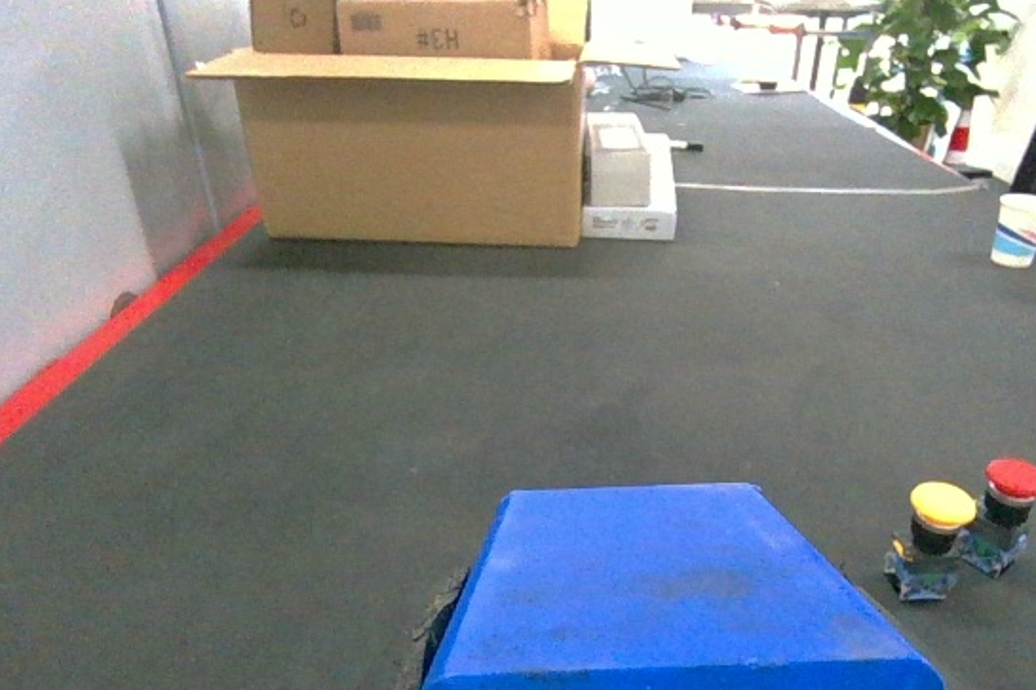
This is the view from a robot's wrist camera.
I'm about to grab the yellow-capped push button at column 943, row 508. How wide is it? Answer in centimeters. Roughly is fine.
4
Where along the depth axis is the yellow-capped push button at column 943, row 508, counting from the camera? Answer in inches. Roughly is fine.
19
